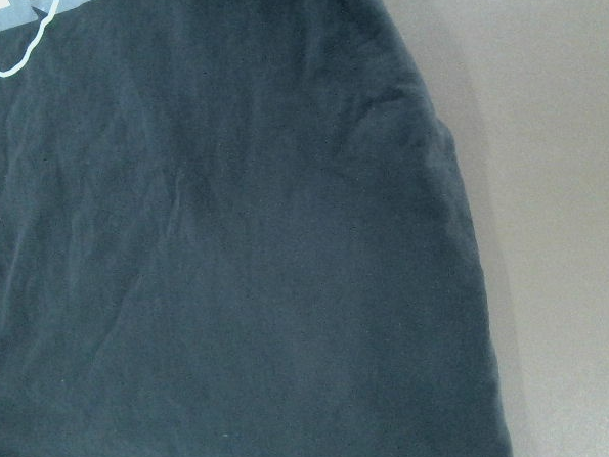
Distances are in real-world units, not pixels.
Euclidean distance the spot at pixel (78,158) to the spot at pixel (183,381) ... 16.2 cm
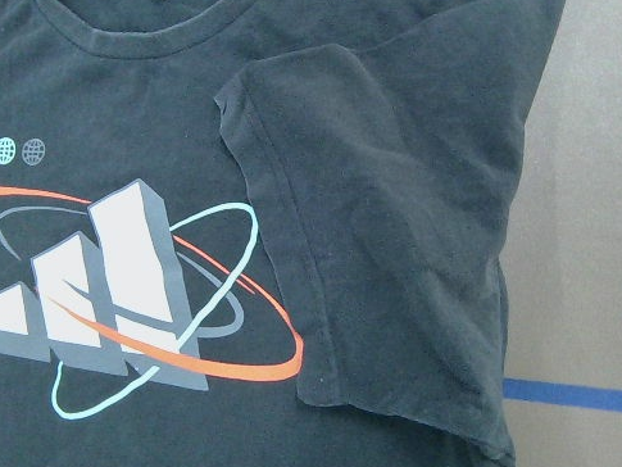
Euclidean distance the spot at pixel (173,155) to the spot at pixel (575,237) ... 22.5 cm
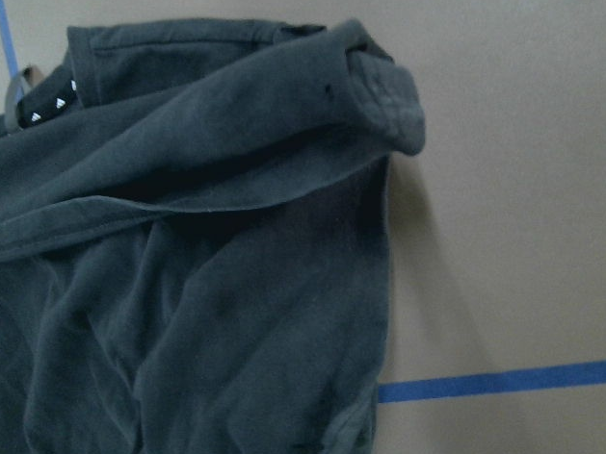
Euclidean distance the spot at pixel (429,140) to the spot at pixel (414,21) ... 5.4 cm
